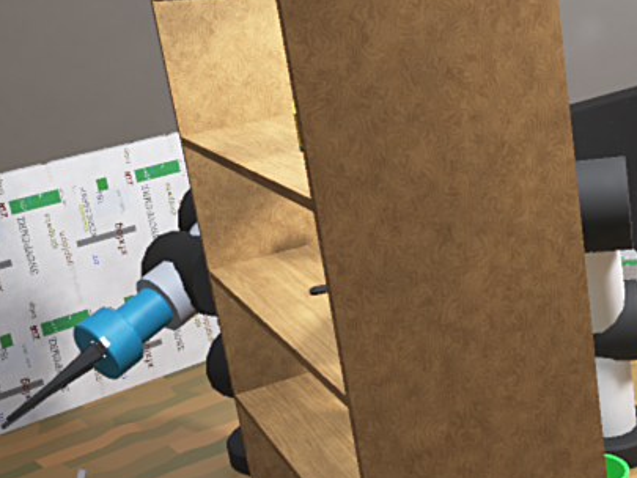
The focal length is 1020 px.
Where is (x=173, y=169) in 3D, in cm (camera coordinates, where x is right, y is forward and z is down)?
(-24.2, 174.2, -11.8)

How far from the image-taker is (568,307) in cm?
81.7

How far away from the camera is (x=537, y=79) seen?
2.517 ft

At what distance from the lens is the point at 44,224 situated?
1652mm

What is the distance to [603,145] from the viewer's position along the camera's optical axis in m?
2.115

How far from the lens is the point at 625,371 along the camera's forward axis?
1208mm

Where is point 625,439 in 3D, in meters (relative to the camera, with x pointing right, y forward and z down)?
(0.372, 1.211, 0.243)

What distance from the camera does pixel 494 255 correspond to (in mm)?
784

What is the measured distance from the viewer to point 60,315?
168.6 cm

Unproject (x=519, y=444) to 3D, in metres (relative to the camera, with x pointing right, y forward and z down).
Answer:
(0.165, 0.827, 0.169)

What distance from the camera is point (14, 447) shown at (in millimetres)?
1608

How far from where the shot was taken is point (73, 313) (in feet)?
5.563
